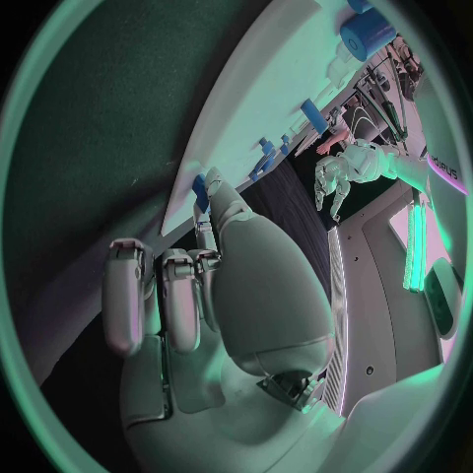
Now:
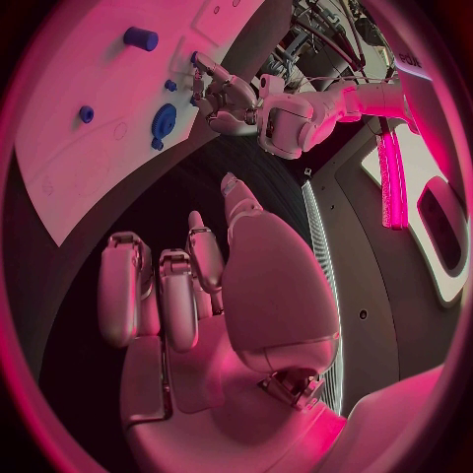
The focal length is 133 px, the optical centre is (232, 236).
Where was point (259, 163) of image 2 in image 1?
[294, 200]
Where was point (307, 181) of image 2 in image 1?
[335, 227]
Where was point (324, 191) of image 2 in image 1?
[350, 241]
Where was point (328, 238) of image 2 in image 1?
[348, 291]
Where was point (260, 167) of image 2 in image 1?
[295, 204]
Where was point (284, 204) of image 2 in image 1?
[311, 246]
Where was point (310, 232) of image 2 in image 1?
[331, 278]
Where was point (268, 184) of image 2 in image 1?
[300, 223]
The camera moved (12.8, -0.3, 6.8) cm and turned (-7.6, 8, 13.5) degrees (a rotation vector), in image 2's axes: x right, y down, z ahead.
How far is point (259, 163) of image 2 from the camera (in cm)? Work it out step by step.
In image 1: (294, 200)
Lens distortion: too large to triangulate
Estimated depth ~ 180.4 cm
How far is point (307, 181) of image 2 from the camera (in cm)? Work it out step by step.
In image 1: (335, 227)
Lens distortion: too large to triangulate
Estimated depth ~ 244.1 cm
